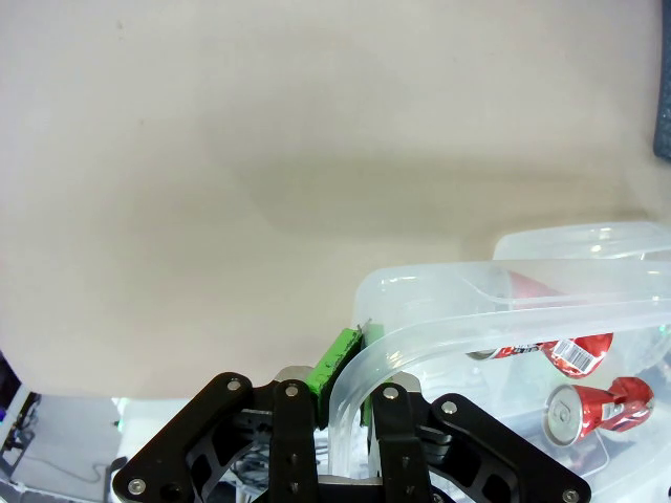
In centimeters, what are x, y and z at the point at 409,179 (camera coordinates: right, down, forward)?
(6.8, -7.1, 33.8)

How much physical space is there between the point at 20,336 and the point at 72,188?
25.3cm

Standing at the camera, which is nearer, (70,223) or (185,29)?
(185,29)

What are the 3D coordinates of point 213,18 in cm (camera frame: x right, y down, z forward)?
(-9.8, -19.2, 25.3)

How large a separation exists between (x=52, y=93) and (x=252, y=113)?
0.644ft

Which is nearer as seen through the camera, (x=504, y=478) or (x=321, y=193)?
(x=504, y=478)

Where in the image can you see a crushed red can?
[550,353]

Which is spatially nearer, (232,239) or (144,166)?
(144,166)

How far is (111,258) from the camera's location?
34.2cm

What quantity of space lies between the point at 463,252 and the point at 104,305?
39.6 centimetres

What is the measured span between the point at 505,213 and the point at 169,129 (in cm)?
33.3

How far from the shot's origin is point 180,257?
0.351m

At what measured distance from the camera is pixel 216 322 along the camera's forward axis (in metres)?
0.393

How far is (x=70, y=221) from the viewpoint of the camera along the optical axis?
0.318 metres

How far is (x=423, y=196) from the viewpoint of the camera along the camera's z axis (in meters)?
0.348

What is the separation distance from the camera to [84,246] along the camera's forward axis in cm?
33.2

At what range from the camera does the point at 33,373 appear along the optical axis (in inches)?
16.11

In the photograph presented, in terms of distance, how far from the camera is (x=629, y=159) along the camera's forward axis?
0.348 m
